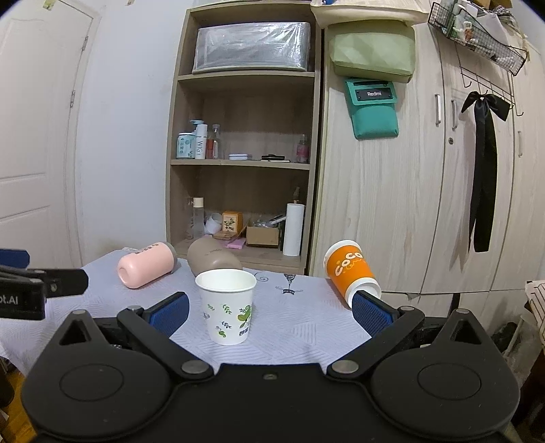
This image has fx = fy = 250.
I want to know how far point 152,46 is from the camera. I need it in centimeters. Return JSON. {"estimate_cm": 96.2}
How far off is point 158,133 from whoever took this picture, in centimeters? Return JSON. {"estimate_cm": 109.3}
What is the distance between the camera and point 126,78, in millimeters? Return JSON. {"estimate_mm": 1018}
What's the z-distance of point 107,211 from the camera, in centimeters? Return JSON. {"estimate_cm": 122.6}
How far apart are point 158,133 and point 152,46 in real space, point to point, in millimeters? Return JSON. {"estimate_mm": 536}
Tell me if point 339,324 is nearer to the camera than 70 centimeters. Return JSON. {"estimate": true}
